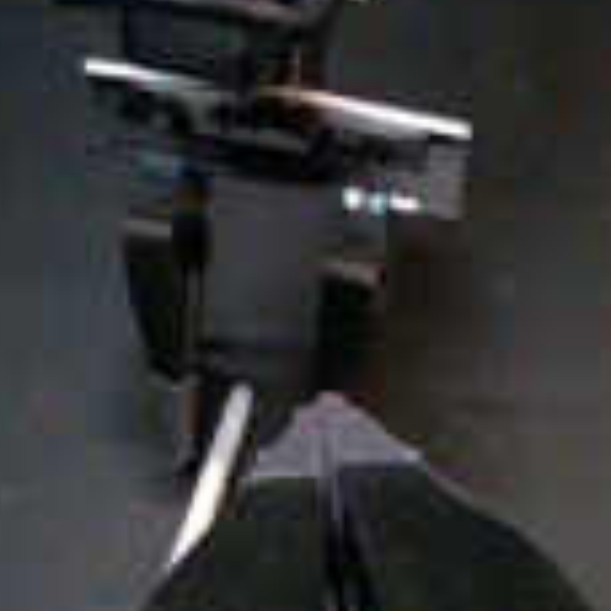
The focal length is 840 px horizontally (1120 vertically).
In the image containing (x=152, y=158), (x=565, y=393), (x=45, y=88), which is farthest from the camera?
(x=45, y=88)

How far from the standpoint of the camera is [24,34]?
1.731 feet

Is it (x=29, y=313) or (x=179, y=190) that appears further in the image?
(x=29, y=313)

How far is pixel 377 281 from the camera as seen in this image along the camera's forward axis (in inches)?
12.05

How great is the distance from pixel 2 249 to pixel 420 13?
11.45 inches

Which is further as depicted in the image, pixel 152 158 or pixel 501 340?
pixel 501 340

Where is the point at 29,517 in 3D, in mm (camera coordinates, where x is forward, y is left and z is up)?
(342, 113, -65)

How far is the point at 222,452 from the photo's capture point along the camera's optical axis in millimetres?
340

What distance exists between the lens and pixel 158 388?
0.34 m

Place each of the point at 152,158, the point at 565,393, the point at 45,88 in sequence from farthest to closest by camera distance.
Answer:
the point at 45,88, the point at 565,393, the point at 152,158

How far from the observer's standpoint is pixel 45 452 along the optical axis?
360 millimetres

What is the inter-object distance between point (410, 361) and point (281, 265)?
0.255ft

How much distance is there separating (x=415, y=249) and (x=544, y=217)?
74mm

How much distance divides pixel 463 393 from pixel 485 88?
0.18 m

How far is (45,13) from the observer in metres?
0.54

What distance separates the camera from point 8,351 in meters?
0.39

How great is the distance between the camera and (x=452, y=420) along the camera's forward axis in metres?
0.38

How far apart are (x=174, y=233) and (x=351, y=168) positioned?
0.218 feet

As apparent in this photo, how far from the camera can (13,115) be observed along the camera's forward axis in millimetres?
483

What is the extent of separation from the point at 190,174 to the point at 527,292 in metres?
0.19

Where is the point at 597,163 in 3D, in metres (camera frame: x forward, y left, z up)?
(0.477, -0.166, 0.060)

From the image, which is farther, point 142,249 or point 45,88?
point 45,88

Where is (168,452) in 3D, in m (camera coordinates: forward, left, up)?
(0.356, 0.058, -0.047)
